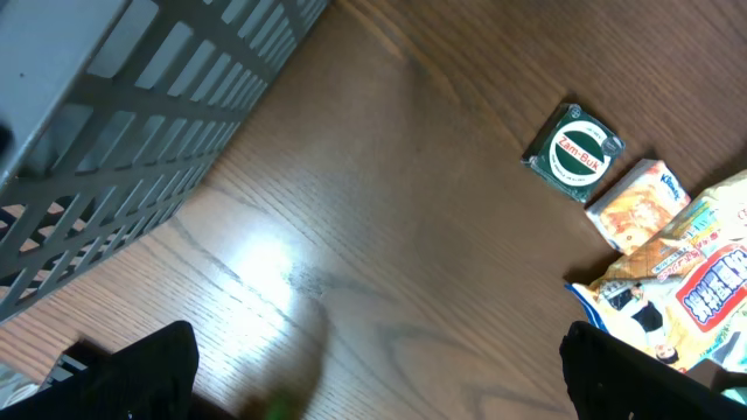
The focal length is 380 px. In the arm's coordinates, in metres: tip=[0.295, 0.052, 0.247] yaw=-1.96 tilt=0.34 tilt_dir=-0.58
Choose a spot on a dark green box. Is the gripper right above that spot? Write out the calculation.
Dark green box: pixel (574, 151)
Where the gripper would land: (356, 213)
Error right in the picture ≈ 0.189 m
Error up in the picture ≈ 0.058 m
Picture right, in the arm's axes = (cos(yaw), sin(yaw)) = (cos(-1.96), sin(-1.96)) = (-0.379, -0.925)
Picture up, in the arm's axes = (-sin(yaw), cos(yaw)) = (0.925, -0.379)
Move = error right × picture right + error up × picture up = 0.189 × (-0.379, -0.925) + 0.058 × (0.925, -0.379) = (-0.018, -0.197) m
Goal = tip + move = (0.295, 0.052) + (-0.018, -0.197) = (0.277, -0.145) m
Distance to move = √((-0.018)² + (-0.197)²) = 0.198 m
Lined up (within 0.02 m)? 0.198 ≥ 0.02, so no
